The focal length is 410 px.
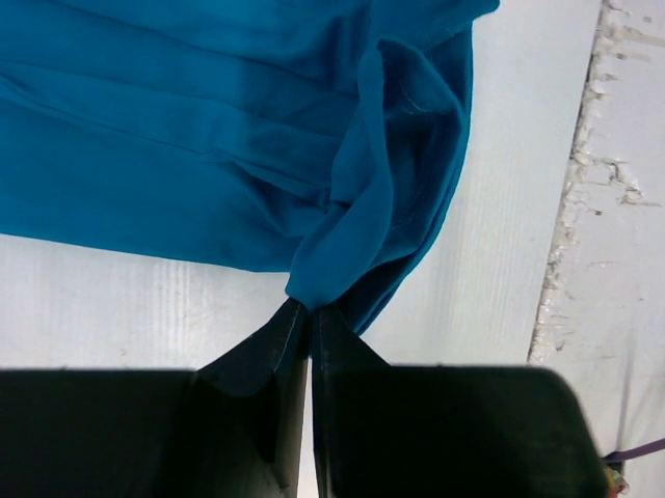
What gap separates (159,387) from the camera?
0.033 m

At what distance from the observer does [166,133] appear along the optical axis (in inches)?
8.78

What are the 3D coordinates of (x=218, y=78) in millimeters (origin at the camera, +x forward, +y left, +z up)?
(228, 62, 100)

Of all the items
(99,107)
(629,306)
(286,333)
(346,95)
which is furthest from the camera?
(629,306)

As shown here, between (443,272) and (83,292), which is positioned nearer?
(83,292)

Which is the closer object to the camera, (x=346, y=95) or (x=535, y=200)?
(x=346, y=95)

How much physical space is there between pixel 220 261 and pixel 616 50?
0.306m

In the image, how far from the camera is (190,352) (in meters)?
0.263

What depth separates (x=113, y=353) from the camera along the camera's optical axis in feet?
0.829

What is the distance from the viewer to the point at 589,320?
32.4 centimetres

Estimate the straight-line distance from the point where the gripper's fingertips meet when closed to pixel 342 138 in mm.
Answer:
129

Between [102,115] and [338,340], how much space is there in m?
0.194

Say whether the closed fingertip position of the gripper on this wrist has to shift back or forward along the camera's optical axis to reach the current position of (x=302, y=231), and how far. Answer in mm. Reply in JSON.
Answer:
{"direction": "forward", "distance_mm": 97}

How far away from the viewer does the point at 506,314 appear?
307 millimetres

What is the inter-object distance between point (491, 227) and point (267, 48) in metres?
0.190

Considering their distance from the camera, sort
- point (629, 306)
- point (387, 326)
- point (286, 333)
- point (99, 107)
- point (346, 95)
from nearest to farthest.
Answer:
point (286, 333) < point (99, 107) < point (346, 95) < point (387, 326) < point (629, 306)

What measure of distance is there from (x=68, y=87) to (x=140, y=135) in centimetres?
4.1

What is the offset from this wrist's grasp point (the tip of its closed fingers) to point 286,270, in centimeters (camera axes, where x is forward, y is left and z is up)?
(10.8, 2.1, 0.8)

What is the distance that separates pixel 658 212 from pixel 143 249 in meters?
0.378

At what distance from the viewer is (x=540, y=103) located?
27.8 centimetres

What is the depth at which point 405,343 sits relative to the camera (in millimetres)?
294

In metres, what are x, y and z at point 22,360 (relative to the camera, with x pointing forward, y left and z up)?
(0.243, 0.185, -0.064)

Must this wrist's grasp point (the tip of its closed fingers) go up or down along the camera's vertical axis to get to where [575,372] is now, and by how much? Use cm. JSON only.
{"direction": "down", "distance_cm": 8.0}

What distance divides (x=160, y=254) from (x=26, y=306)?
0.277 ft

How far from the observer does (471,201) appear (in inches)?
11.11

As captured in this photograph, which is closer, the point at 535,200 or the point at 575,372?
the point at 535,200

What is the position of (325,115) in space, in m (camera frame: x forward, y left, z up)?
(0.243, 0.001, 0.084)
